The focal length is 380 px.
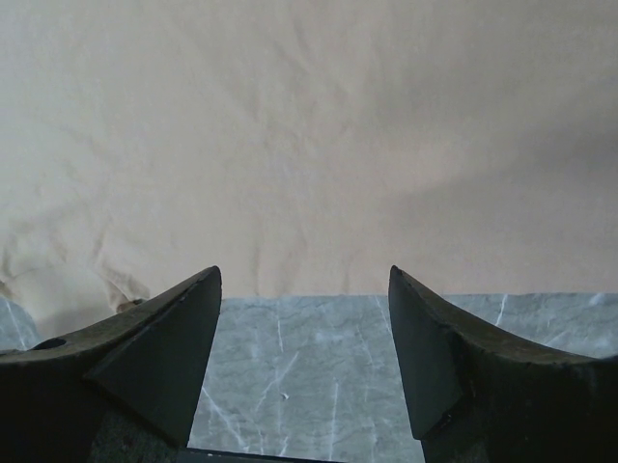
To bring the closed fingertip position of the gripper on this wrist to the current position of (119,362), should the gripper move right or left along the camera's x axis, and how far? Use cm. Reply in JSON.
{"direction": "left", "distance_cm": 3.4}

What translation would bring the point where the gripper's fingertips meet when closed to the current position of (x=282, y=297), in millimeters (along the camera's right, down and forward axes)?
(-21, 34, 144)

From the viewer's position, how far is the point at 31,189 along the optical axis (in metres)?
0.357

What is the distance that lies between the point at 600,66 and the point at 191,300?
205 mm

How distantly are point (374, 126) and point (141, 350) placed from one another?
17.9 centimetres

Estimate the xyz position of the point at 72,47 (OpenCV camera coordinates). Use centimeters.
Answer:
(-18.4, -13.7, 28.2)

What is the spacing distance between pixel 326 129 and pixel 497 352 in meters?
0.187

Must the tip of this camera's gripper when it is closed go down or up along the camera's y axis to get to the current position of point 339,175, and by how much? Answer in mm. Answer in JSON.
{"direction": "up", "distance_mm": 53}

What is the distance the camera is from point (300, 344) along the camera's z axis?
304 millimetres

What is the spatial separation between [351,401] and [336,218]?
157 mm

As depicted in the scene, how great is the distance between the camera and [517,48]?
0.184 meters

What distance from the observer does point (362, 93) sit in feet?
0.715

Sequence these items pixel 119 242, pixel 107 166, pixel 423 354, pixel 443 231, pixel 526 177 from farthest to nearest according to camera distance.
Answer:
pixel 119 242 → pixel 107 166 → pixel 443 231 → pixel 526 177 → pixel 423 354

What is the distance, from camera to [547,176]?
199 millimetres

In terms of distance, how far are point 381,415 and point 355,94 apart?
241 mm

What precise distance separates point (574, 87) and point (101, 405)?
22.3 cm

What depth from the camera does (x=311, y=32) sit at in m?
0.217

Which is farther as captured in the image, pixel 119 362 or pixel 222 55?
pixel 222 55

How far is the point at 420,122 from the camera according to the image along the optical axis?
212 millimetres

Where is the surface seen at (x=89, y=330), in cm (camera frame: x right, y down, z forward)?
(-5.2, 2.3, 8.6)

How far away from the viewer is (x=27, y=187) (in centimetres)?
35.8

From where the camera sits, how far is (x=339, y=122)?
229mm

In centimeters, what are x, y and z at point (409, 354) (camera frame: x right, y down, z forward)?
(2.8, 3.7, 11.3)

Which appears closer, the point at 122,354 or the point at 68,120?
the point at 122,354

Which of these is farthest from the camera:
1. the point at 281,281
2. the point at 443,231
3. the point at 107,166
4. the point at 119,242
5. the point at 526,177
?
the point at 119,242

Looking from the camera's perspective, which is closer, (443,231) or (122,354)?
(122,354)

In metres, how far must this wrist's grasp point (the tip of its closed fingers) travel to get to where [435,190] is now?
0.113
